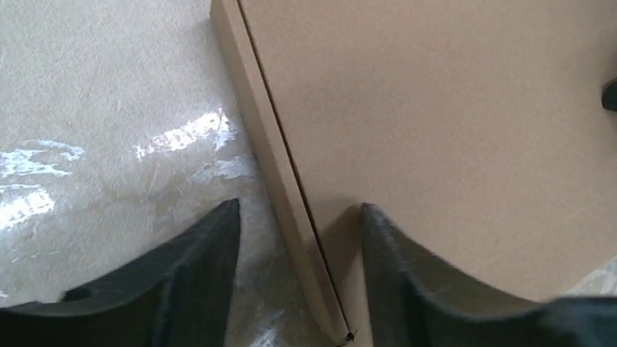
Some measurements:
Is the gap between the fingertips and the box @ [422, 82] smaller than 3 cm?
no
